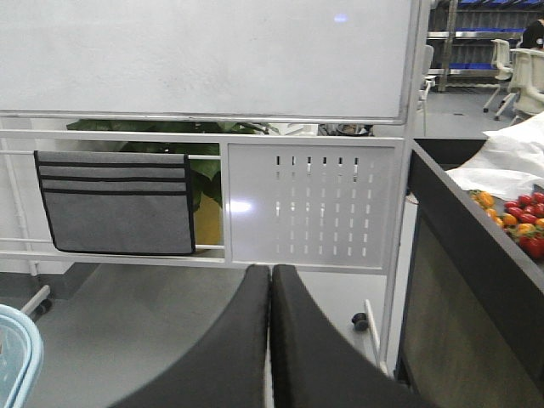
- Is point <155, 308> nearer to the point the photo was taken from than point <238, 42>?
[A] Yes
[B] No
- [B]
- Say the depth of point <422, 196>.
[A] 2169 millimeters
[B] 480 millimeters
[C] 1020 millimeters
- [C]
- Not the pixel distance, the real one: how far is point <238, 42> from point <240, 342>?
[A] 405 millimeters
[B] 626 millimeters
[C] 969 millimeters
- [C]
- Report the depth value at point <269, 84>.
[A] 1002 millimeters
[B] 1483 millimeters
- [A]
- Which of these two is further from the camera: point <336, 251>, point <517, 337>?
[A] point <336, 251>
[B] point <517, 337>
- [A]
- What's the distance between point <517, 337> and point <336, 251>?
[A] 617 millimeters
[B] 244 millimeters
[C] 388 millimeters
[D] 153 millimeters
- [A]
- Give me the depth of point <240, 342>.
[A] 77 millimeters
[B] 32 millimeters
[C] 50 millimeters
- [A]
- Straight-line distance, point <155, 308> to point <422, 196>?
[A] 2210 millimeters
[B] 298 millimeters
[C] 1134 millimeters
[D] 582 millimeters
- [C]
